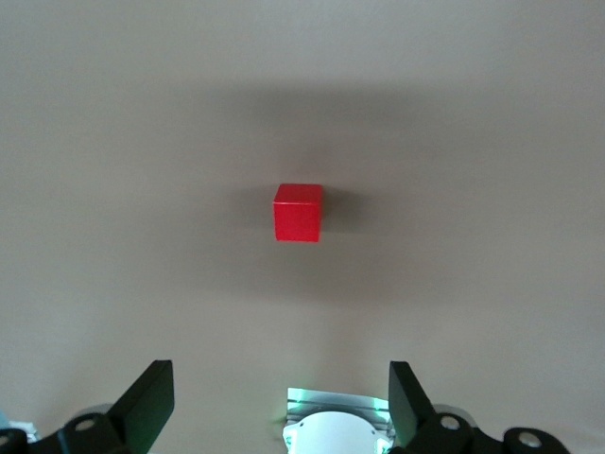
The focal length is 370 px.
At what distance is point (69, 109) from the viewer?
395mm

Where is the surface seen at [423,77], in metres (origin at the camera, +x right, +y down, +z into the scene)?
(0.112, -0.148, 0.349)

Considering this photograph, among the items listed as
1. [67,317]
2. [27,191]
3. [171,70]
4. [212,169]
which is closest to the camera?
[171,70]

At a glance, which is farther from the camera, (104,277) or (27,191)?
(104,277)

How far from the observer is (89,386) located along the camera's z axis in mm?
647

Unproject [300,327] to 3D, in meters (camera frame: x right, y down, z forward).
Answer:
(-0.008, 0.139, 0.528)

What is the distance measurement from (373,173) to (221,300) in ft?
0.902

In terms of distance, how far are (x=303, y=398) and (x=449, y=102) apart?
1.629 feet

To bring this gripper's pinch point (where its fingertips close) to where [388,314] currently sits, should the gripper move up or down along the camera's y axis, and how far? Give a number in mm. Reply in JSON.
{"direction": "down", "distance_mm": 52}

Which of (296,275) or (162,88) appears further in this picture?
(296,275)

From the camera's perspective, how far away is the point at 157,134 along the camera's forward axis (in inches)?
15.79

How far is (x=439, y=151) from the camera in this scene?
0.384 meters

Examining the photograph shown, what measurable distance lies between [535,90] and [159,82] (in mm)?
370

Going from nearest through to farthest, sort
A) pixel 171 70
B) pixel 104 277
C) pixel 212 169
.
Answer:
pixel 171 70, pixel 212 169, pixel 104 277

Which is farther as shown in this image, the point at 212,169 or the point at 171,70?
the point at 212,169

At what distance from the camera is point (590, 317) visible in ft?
1.557

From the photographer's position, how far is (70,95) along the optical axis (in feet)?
1.270

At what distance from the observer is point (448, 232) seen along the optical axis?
0.430 metres

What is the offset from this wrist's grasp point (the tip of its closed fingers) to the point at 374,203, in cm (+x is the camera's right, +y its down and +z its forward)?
(9.0, -9.4, 25.7)

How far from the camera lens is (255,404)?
0.628 m

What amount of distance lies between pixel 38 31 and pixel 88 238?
24.2cm

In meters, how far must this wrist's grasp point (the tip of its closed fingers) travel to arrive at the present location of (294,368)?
0.437

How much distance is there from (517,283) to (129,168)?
0.492 m

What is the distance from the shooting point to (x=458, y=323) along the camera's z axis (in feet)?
1.635

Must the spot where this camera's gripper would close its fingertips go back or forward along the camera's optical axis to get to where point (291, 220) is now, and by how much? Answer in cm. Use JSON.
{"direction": "forward", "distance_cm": 22.3}

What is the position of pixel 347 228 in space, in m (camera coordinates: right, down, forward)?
(0.050, -0.003, 0.440)

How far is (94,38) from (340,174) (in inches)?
11.10
